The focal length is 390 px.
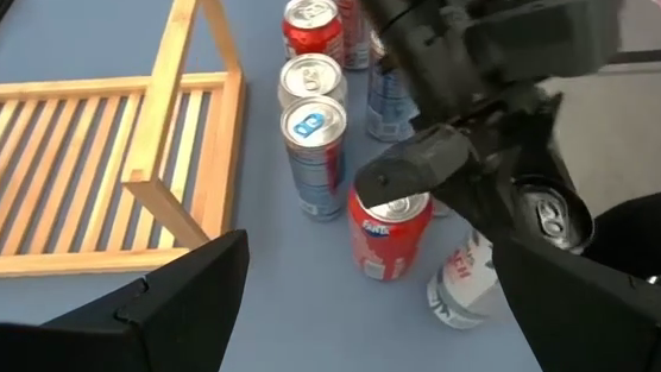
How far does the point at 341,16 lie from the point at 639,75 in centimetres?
183.4

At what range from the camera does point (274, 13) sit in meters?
0.58

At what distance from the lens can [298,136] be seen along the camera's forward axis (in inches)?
11.79

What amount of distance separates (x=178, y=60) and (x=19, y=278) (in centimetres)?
26.3

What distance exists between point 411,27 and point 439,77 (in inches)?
1.17

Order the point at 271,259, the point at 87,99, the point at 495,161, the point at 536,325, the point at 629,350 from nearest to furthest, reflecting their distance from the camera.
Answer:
the point at 629,350 < the point at 536,325 < the point at 495,161 < the point at 271,259 < the point at 87,99

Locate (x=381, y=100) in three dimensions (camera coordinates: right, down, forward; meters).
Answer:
(0.053, -0.089, 0.399)

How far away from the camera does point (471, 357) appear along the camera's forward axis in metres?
0.33

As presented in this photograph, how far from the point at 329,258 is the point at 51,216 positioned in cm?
28.7

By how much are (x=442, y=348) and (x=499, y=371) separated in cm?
5.0

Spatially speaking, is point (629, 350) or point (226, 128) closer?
point (629, 350)

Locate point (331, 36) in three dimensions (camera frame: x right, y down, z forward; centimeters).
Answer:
(0.1, -15.1, 38.5)

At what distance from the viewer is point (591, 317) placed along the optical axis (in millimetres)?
71

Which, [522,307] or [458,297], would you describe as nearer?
[522,307]

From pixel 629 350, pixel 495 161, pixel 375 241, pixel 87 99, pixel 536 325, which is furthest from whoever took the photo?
pixel 87 99

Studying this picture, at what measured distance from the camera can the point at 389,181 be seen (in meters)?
0.18

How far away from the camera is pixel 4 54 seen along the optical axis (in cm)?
52.7

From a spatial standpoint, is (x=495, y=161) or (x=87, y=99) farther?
(x=87, y=99)

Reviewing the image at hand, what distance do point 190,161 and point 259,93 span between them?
0.416 feet

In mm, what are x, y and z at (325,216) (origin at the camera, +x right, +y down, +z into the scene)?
(-5, 31, 391)

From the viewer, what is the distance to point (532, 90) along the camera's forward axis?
8.15 inches

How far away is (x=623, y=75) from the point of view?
5.413ft

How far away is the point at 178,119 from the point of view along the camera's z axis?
46.4 cm
